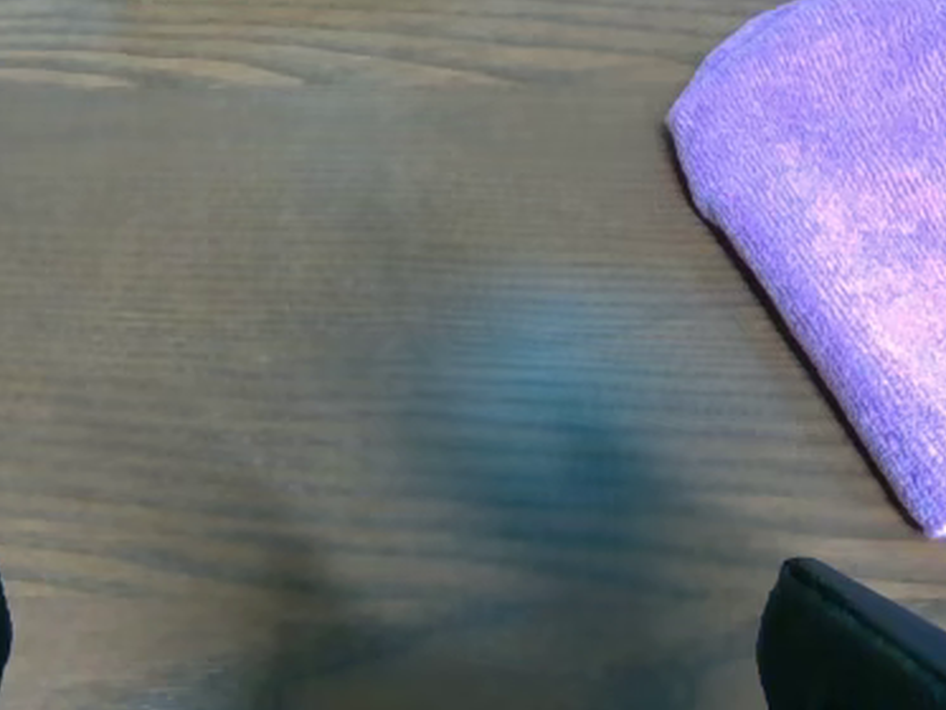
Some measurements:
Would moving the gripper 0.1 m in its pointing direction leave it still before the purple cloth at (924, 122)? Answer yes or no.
yes

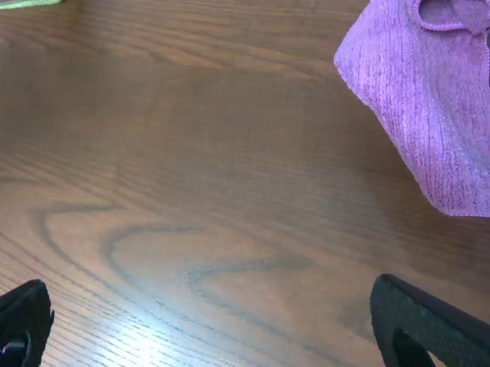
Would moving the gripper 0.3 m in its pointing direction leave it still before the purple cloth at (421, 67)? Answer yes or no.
no

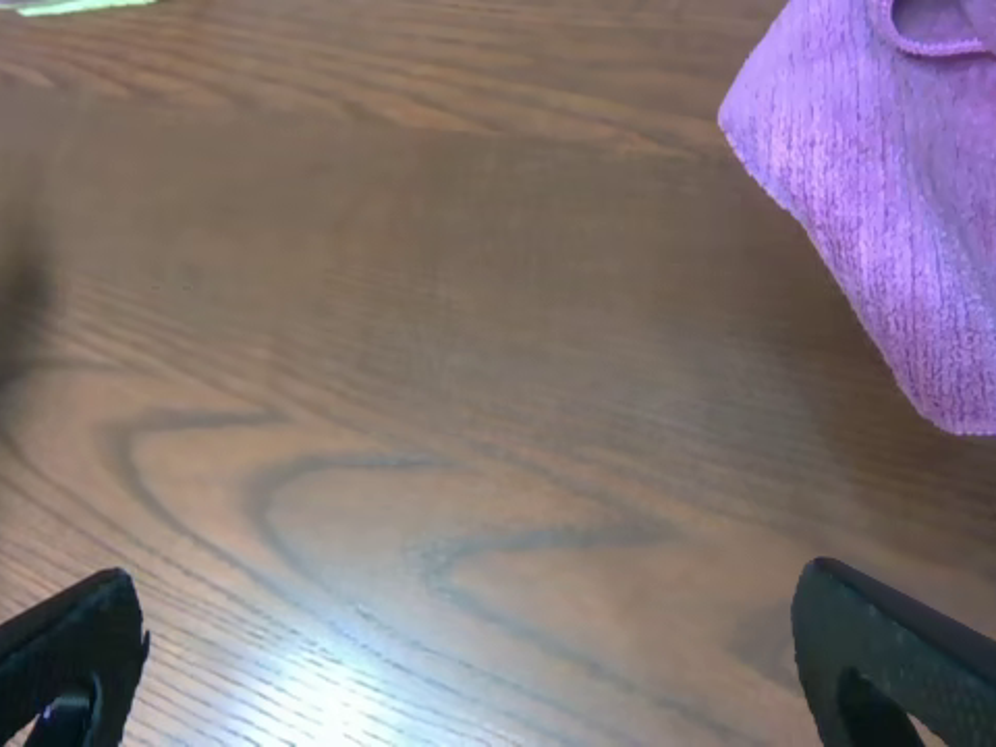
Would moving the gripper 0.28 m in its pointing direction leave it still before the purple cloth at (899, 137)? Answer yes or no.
no

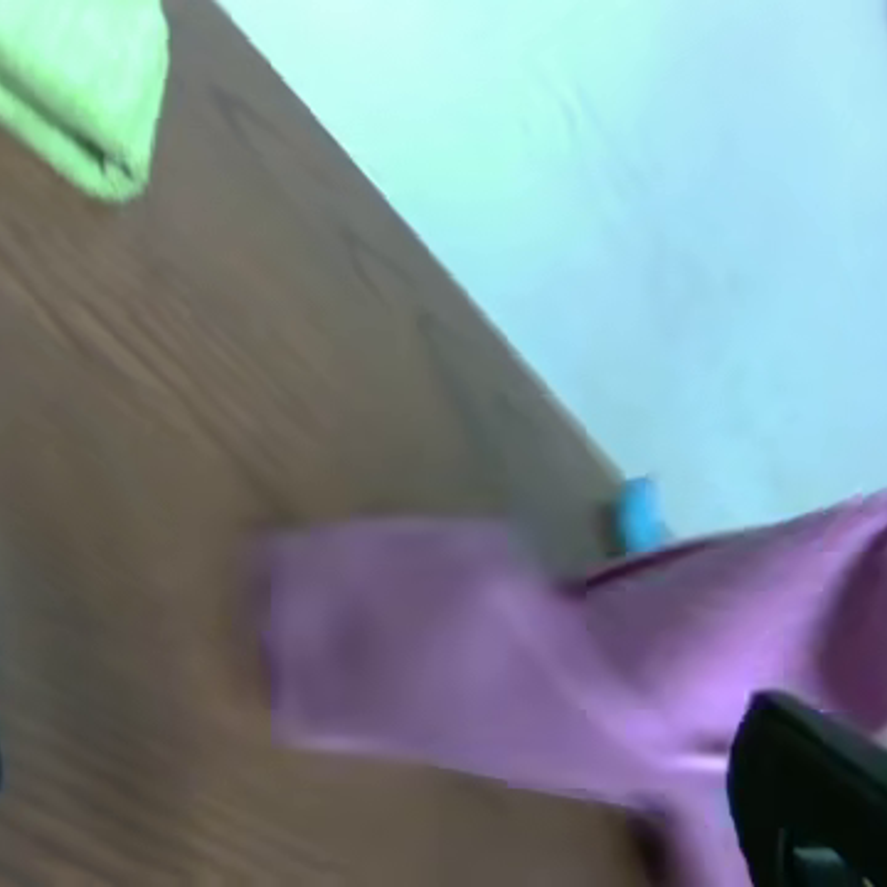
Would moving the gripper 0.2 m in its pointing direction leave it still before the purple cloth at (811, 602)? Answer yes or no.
no

